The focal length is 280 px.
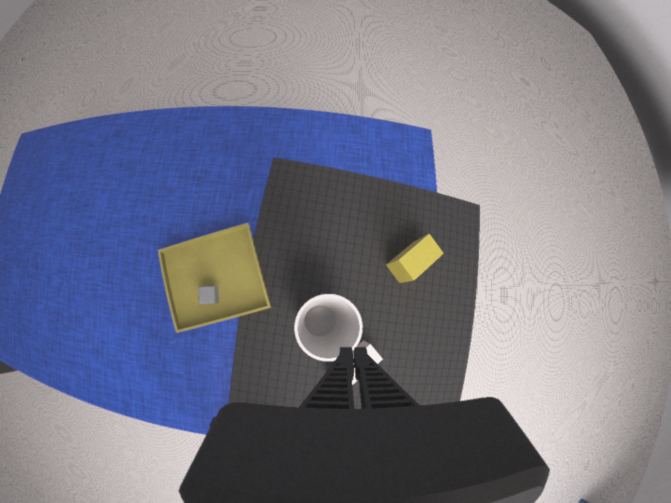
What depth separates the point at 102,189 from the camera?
0.379 m

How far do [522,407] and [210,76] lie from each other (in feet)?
7.679

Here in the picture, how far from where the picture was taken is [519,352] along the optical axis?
3.728 feet

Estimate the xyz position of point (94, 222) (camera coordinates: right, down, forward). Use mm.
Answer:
(-423, -52, 369)

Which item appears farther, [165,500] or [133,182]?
[165,500]

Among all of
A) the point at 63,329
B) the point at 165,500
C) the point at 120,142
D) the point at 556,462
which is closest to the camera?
the point at 63,329

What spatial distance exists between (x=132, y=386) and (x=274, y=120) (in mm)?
506

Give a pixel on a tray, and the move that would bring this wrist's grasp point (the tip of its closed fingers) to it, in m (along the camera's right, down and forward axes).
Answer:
(217,267), offset (-0.182, -0.035, 0.233)

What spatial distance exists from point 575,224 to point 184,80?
2.424 m

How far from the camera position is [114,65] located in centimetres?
108.4

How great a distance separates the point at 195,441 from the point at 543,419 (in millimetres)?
1780

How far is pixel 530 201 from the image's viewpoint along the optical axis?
4.250 ft

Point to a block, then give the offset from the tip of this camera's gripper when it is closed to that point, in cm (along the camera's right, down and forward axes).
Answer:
(415, 259), offset (10.0, -4.7, 22.4)

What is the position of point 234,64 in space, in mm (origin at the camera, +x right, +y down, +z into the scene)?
(-523, -966, 1177)

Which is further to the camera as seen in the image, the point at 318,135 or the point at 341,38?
the point at 341,38

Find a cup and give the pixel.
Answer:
(327, 326)

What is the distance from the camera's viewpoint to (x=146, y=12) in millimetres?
1184

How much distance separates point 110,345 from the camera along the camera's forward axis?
13.45 inches

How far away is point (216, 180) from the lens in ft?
1.357

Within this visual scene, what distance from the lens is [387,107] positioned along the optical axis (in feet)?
4.090
